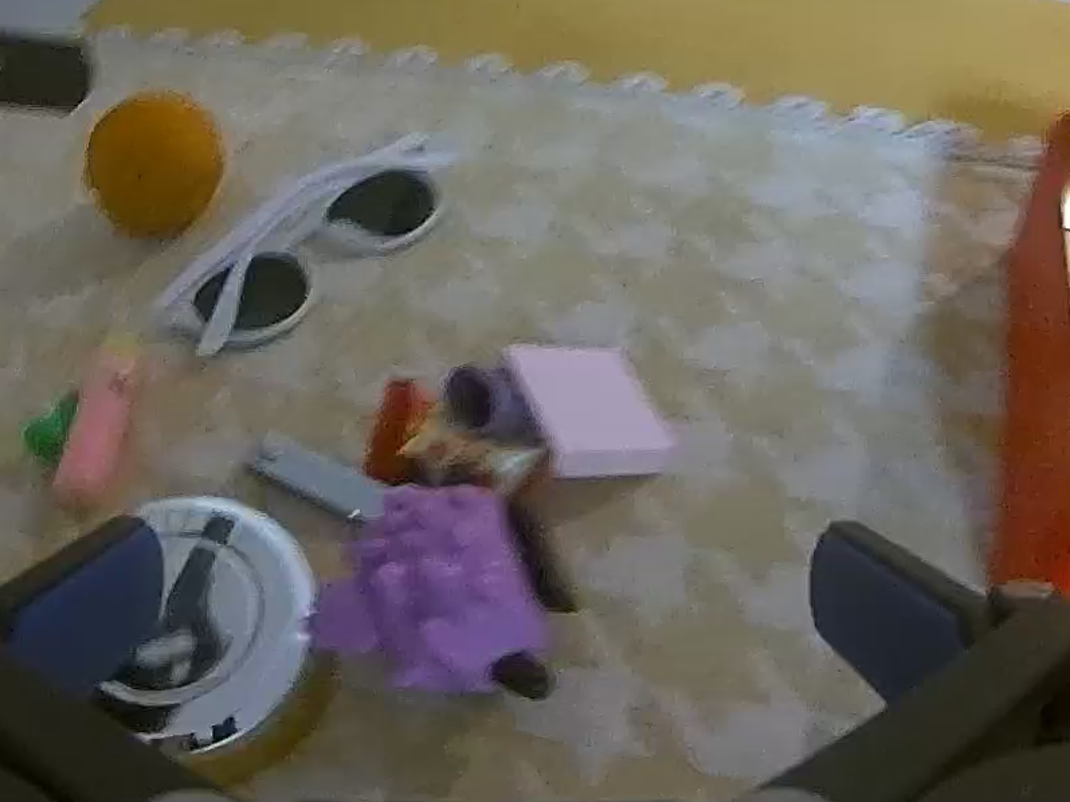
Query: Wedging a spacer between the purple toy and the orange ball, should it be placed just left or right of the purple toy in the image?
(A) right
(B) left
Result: B
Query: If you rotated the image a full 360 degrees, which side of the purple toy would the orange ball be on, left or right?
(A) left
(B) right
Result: A
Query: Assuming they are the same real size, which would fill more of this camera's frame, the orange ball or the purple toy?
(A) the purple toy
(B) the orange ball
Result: A
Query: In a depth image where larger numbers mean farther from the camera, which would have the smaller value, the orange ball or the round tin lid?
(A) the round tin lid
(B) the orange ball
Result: A
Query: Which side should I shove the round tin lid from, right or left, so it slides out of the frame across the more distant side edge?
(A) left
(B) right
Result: A
